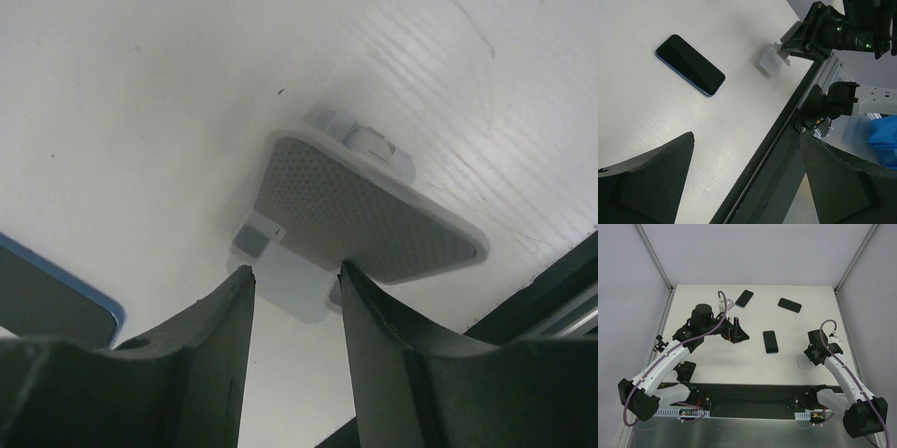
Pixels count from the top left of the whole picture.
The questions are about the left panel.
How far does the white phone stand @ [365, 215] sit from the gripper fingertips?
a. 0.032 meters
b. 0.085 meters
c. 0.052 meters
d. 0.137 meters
c
